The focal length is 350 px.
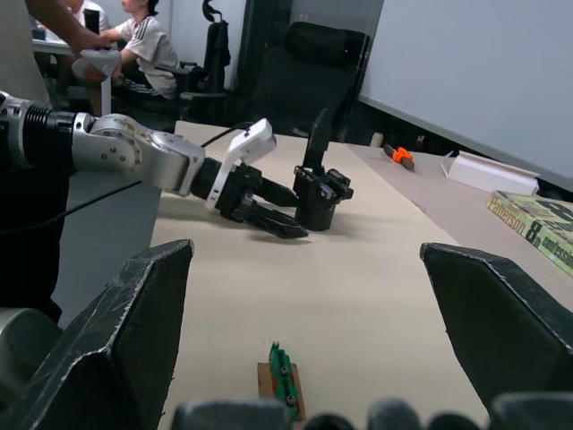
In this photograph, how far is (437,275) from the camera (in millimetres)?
96

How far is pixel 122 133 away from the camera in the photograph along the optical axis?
33.7 cm

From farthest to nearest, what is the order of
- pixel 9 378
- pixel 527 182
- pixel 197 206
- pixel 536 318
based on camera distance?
pixel 527 182
pixel 197 206
pixel 9 378
pixel 536 318

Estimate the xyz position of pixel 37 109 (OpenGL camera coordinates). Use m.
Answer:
(-0.239, 0.100, -0.323)

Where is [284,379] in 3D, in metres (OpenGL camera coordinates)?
(-0.004, -0.097, -0.207)

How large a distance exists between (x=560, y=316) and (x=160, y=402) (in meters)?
0.079

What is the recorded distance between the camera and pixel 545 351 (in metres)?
0.060

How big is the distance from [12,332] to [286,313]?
0.887ft

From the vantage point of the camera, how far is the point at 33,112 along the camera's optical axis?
319 millimetres

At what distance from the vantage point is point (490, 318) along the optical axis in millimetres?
74

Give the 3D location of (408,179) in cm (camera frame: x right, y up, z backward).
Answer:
(22.8, 7.0, -68.3)

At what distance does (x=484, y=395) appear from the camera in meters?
0.077

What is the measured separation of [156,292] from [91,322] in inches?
0.54

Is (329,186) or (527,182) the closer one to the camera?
(329,186)

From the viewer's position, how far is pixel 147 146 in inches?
13.68

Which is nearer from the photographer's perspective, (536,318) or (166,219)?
(536,318)

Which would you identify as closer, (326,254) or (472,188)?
(326,254)

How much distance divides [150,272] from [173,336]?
0.020 metres

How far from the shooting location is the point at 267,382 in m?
0.214

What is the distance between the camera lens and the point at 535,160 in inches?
35.20

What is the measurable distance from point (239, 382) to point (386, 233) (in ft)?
0.948

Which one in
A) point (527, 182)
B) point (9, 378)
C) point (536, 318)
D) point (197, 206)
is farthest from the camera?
point (527, 182)
